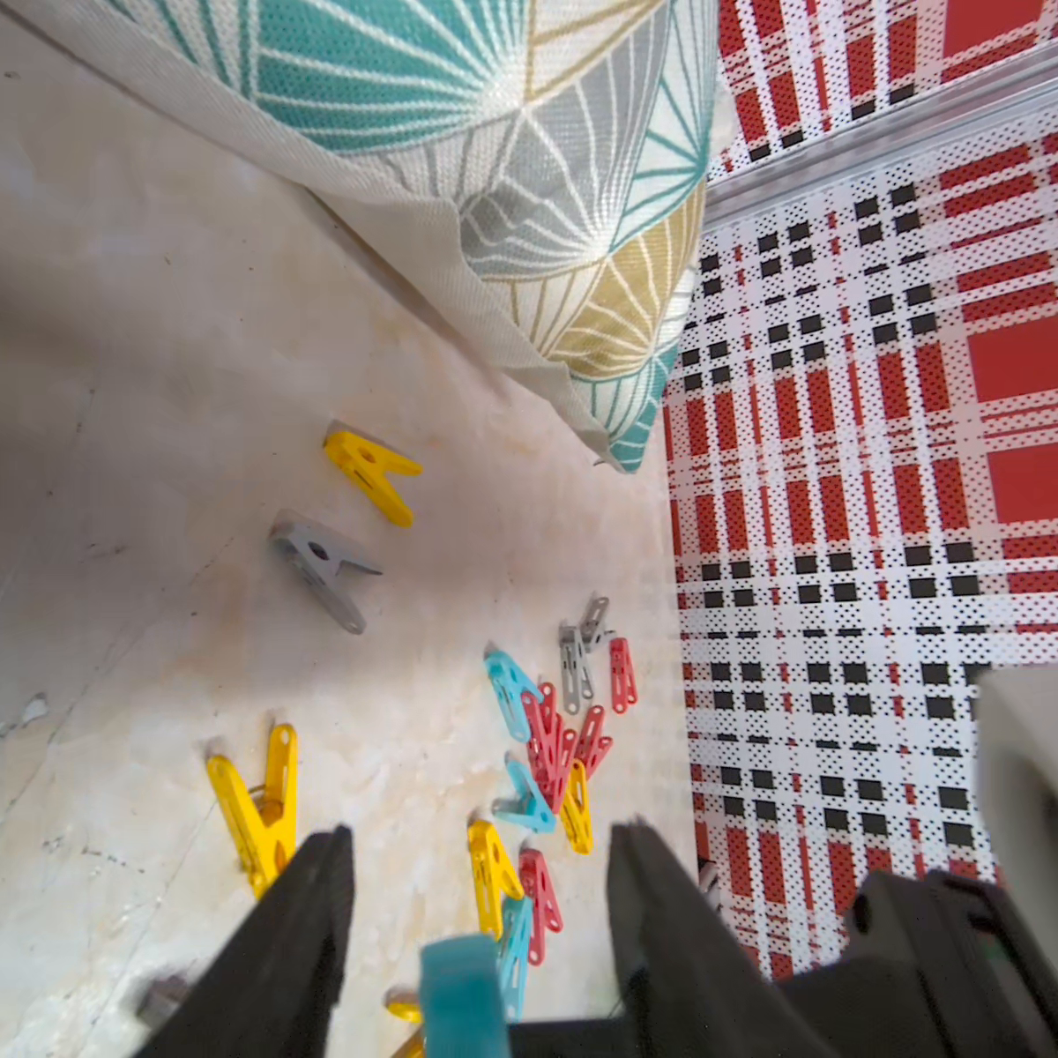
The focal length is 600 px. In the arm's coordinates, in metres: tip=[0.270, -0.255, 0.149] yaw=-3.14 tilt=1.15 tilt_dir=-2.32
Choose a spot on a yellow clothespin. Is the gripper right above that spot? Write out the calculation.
Yellow clothespin: pixel (260, 824)
Going straight down, the gripper lands at: (478, 859)
Offset right in the picture ≈ 0.056 m, after correcting for the viewing angle (in raw pixels, the point is left of the landing spot)
Offset up in the picture ≈ -0.016 m, after correcting for the viewing angle (in raw pixels, the point is above the landing spot)
Picture right, in the arm's axes = (cos(yaw), sin(yaw)) = (cos(-3.14), sin(-3.14)) = (-1.000, -0.002)
Picture up, in the arm's axes = (-sin(yaw), cos(yaw)) = (0.002, -1.000)
Move = offset right × picture right + offset up × picture up = 0.056 × (-1.000, -0.002) + (-0.016) × (0.002, -1.000) = (-0.056, 0.016) m
Goal = tip + move = (0.270, -0.255) + (-0.056, 0.016) = (0.214, -0.239) m
Length of the move = √((-0.056)² + 0.016²) = 0.058 m
Lined up (within 0.02 m)? 0.058 ≥ 0.02, so no
